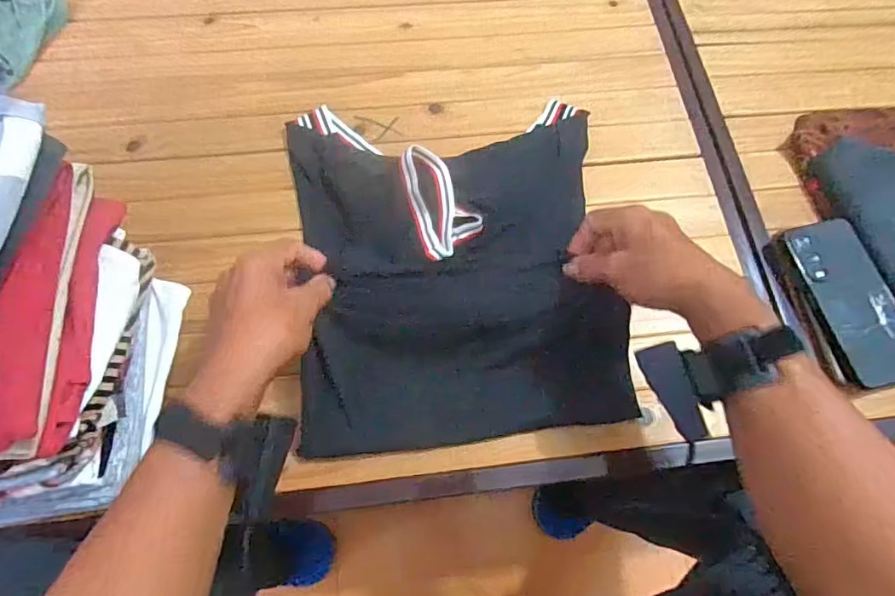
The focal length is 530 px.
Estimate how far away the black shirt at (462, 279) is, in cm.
50.8
